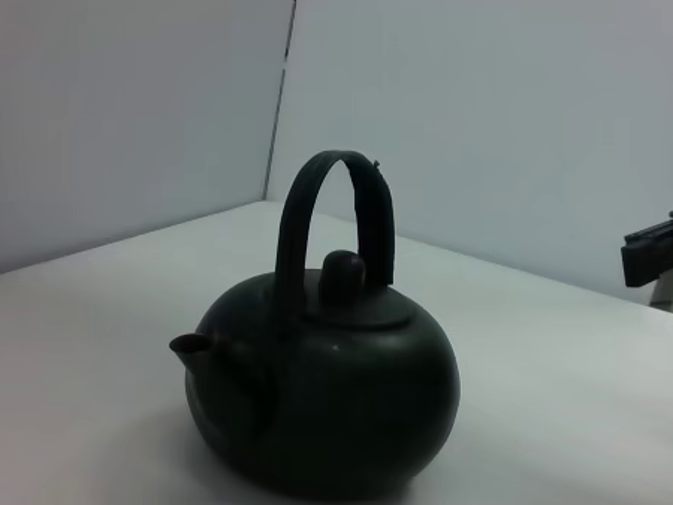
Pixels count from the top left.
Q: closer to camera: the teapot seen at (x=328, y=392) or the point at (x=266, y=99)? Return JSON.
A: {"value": "teapot seen at (x=328, y=392)"}
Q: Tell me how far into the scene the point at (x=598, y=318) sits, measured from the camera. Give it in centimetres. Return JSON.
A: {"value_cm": 76.7}
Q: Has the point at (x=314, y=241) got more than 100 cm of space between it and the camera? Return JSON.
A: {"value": false}
